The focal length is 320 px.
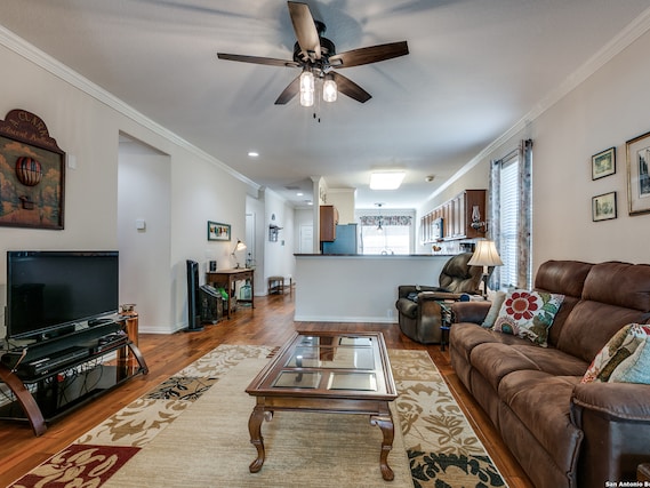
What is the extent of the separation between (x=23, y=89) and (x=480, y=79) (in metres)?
3.66

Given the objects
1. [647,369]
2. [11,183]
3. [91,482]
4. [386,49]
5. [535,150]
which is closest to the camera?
[647,369]

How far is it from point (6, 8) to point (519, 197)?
14.7 feet

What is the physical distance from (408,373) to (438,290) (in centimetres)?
172

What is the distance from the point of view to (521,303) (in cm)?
256

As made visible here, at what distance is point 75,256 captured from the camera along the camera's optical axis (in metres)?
2.61

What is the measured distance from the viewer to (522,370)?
5.90 feet

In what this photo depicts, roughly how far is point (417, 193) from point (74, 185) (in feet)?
22.6

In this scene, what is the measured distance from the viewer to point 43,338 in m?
2.36

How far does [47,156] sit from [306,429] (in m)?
2.90

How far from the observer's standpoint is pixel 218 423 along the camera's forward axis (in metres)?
2.14

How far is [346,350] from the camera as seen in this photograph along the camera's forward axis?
2.40 metres

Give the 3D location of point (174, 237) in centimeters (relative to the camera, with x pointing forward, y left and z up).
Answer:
(449, 204, 9)

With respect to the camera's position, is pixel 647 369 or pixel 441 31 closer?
pixel 647 369

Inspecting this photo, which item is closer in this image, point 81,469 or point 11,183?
point 81,469

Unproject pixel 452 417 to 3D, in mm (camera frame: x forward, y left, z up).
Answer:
(2174, -874, -1182)

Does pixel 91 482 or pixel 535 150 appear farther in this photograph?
pixel 535 150

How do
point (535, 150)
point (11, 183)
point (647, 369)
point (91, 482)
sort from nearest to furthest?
point (647, 369) → point (91, 482) → point (11, 183) → point (535, 150)

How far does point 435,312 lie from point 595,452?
2.72m

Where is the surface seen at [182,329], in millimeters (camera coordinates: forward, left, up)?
(4679, 2009, -1212)

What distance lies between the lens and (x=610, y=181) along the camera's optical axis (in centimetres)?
236

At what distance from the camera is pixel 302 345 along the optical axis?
2.51 m

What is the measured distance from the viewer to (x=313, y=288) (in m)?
5.25
